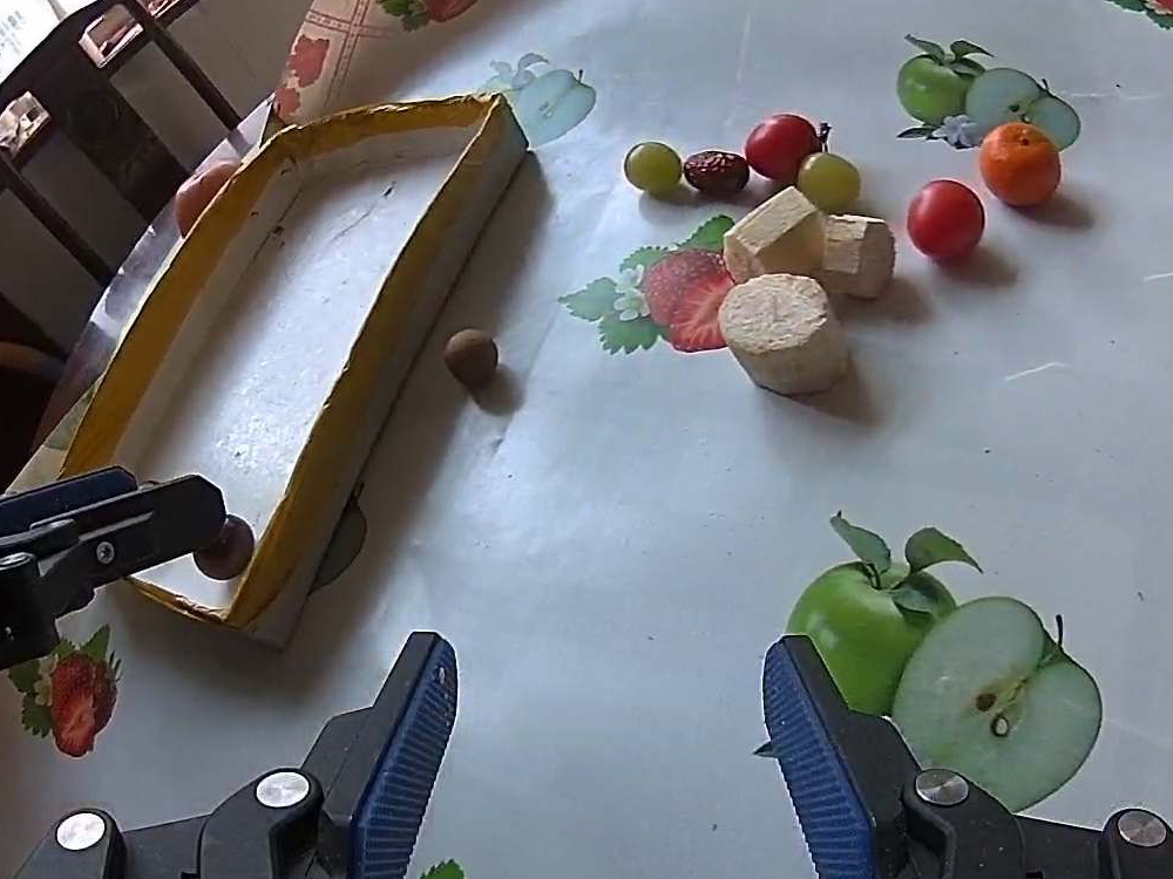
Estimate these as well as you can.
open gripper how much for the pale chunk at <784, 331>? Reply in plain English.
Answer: A gripper closing on the pale chunk at <784, 331> needs an opening of about 0.035 m.
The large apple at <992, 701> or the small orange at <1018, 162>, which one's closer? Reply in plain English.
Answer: In this photo, of the small orange at <1018, 162> and the large apple at <992, 701>, the one closer to the camera is the large apple.
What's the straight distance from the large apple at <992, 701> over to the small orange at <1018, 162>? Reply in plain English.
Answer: Measured in 3D, the distance from the large apple at <992, 701> to the small orange at <1018, 162> is 0.200 m.
